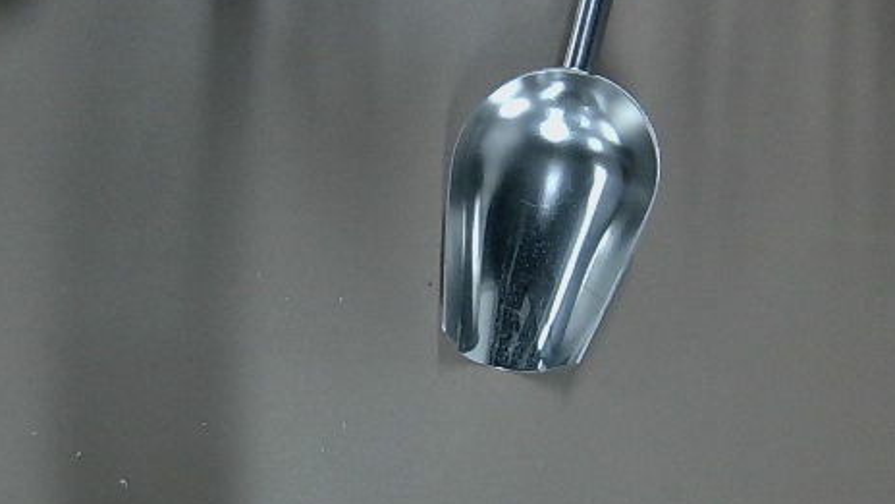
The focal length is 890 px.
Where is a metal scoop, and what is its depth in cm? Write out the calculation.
Pixel: (552, 180)
Edges: (493, 93), (656, 152)
Size in the image = √((656 − 493)² + (152 − 93)²) = 173 px
Actual size ≈ 8.2 cm
Distance = focal length × actual size / size in the image = 890 × 8.2 / 173 = 42.2 cm
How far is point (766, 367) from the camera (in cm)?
46.0
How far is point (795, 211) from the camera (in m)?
0.463
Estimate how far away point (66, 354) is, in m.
0.452
